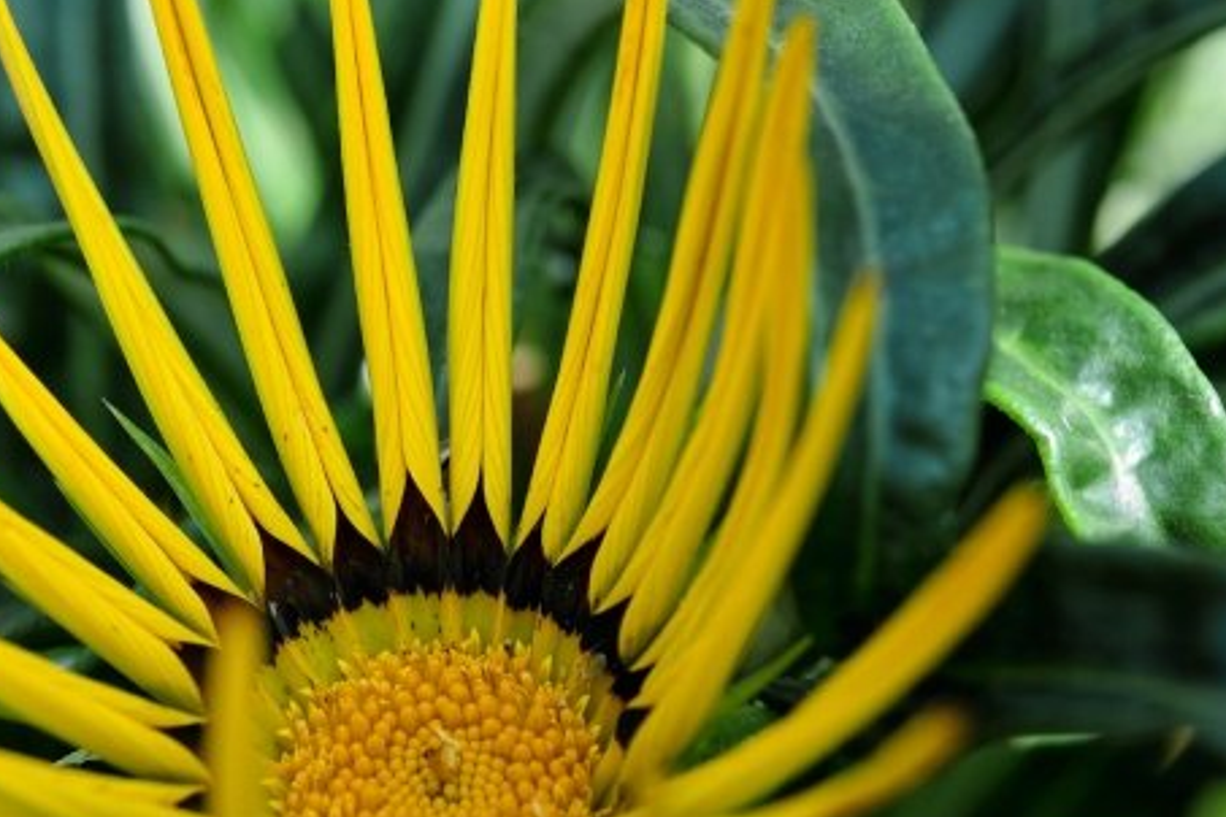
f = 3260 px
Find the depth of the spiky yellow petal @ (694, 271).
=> 17.1cm
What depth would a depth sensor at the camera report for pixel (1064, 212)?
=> 23.9cm
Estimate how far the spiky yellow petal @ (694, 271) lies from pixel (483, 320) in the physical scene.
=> 2.2cm
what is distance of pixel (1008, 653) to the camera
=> 16.5cm
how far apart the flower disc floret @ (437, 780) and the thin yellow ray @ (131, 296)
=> 3.2cm
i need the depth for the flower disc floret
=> 18.4cm
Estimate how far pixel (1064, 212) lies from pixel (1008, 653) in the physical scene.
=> 8.1cm
